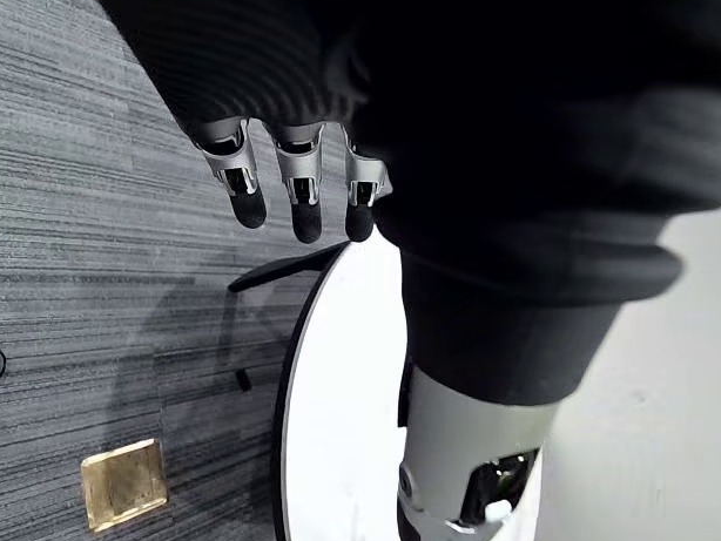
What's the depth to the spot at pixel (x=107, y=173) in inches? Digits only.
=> 25.0
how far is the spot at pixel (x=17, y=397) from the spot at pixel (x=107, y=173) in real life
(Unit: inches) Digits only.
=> 14.6
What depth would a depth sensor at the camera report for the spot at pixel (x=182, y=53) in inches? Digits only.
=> 2.7
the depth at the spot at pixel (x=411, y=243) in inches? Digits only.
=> 2.4
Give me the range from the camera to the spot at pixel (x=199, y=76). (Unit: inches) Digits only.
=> 3.0
